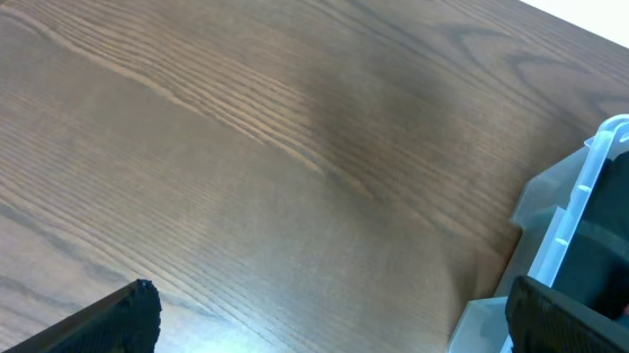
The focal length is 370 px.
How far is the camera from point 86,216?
0.39 m

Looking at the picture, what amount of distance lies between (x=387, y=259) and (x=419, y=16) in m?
0.32

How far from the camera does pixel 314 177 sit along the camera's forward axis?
0.41 meters

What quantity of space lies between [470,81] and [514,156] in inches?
4.28

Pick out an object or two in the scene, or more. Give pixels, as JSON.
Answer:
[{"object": "bin", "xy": [538, 252]}]

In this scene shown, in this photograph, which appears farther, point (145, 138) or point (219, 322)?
point (145, 138)

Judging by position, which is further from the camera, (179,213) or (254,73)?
(254,73)

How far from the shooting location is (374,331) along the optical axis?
375 millimetres

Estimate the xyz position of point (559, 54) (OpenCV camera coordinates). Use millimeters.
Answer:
(329, -164, 472)

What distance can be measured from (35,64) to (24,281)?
0.808 ft

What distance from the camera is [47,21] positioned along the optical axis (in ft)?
1.46

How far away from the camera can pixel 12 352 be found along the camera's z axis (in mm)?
64

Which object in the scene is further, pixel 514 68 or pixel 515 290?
pixel 514 68

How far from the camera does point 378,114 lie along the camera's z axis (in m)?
0.44

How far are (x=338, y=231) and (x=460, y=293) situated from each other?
14.7cm

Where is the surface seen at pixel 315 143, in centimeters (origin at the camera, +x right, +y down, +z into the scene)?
(0.1, -3.9, 42.3)

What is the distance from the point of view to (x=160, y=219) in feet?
1.29

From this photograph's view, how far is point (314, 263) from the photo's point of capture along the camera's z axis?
0.39 meters
